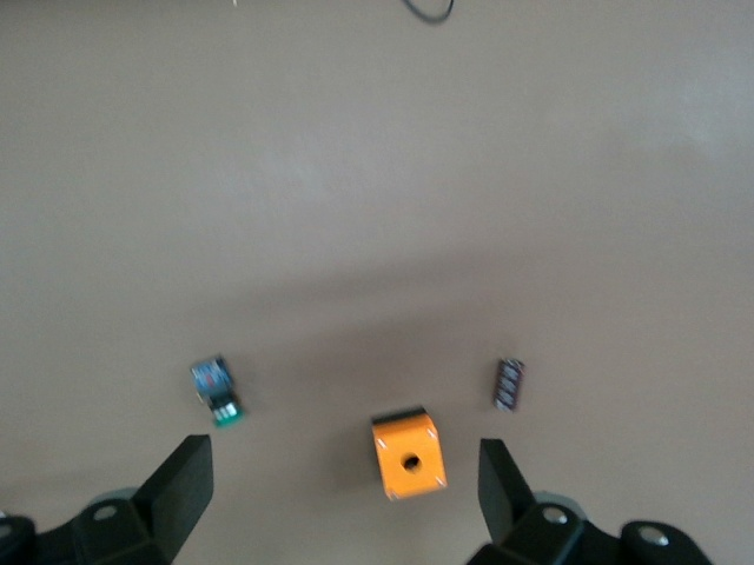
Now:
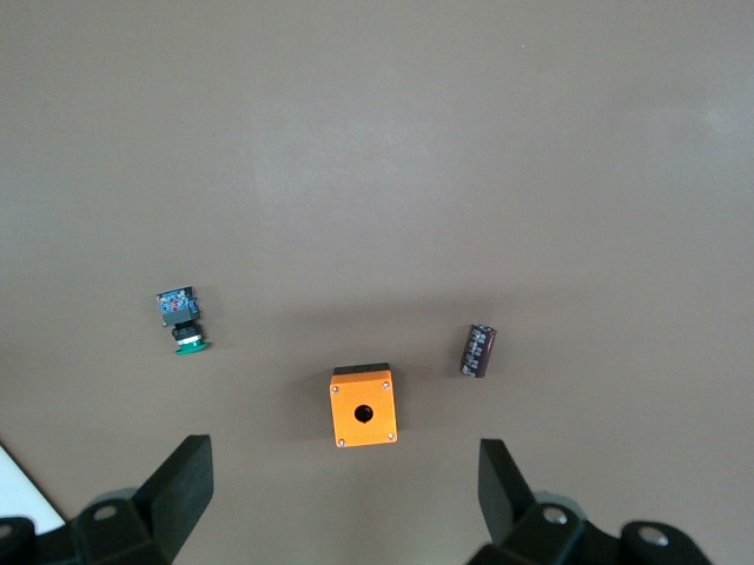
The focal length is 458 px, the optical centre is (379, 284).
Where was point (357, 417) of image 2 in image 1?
[405, 467]
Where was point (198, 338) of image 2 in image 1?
[235, 408]
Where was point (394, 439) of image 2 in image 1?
[444, 485]
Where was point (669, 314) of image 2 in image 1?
[680, 328]
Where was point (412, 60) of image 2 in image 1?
[421, 113]
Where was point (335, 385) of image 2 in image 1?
[379, 438]
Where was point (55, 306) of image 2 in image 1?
[82, 393]
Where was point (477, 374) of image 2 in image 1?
[512, 409]
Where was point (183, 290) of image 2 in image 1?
[215, 361]
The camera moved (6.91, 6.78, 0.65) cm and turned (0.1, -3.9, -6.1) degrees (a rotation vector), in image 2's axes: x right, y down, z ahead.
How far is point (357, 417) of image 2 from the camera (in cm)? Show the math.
Same point in image 1: (405, 467)
Lens distortion: small
With the camera's turn undone = (405, 467) rotated by (-0.1, 3.9, 6.1) degrees = (417, 472)
Parallax in x = 417 - 357 = 60 px
Pixels from centre = 417 - 379 = 38 px
Depth = (focal length · move right - pixels from centre · move ahead) / parallax = (458 · 6.91 - 38 · 0.65) / 60 = (3164.78 - 24.7) / 60 = 3140.08 / 60 = 52.3 cm
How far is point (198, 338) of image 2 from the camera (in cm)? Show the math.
Same point in image 1: (235, 408)
Lens distortion: small
With the camera's turn undone = (235, 408) rotated by (-0.1, 3.9, 6.1) degrees = (256, 392)
Parallax in x = 256 - 198 = 58 px
Pixels from centre = 256 - 379 = -123 px
Depth = (focal length · move right - pixels from centre · move ahead) / parallax = (458 · 6.91 - (-123) · 0.65) / 58 = (3164.78 - (-79.95)) / 58 = 3244.73 / 58 = 55.9 cm
